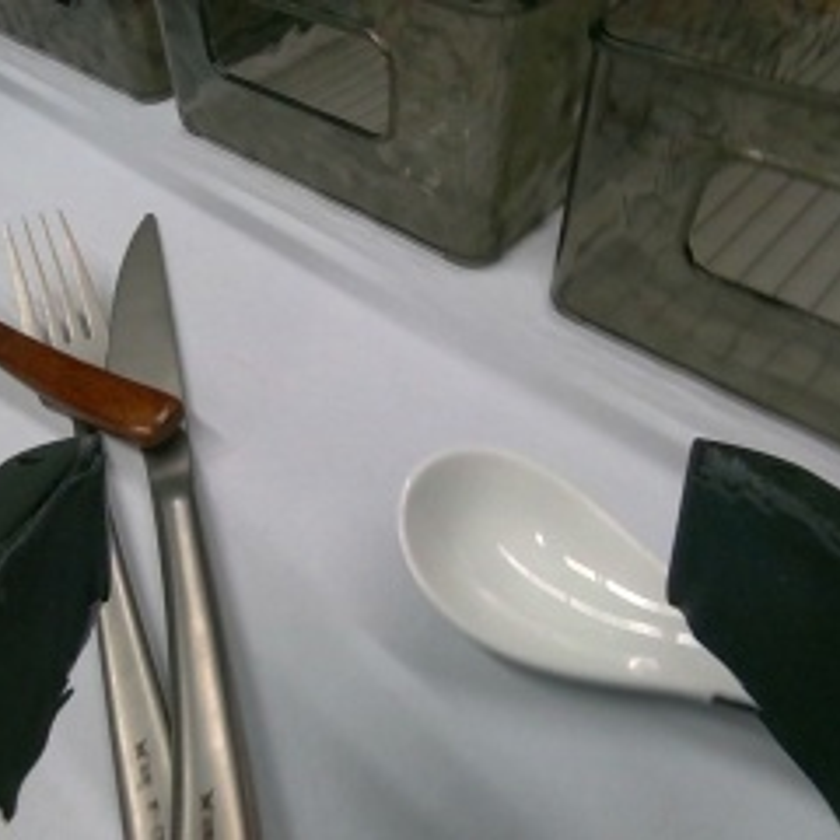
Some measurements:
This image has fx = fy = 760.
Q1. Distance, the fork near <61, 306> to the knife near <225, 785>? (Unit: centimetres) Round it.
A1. around 15 centimetres

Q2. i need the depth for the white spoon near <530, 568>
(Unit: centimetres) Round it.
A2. around 15 centimetres

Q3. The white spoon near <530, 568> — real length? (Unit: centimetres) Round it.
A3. around 7 centimetres

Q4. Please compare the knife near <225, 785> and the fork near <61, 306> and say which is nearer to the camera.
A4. the knife

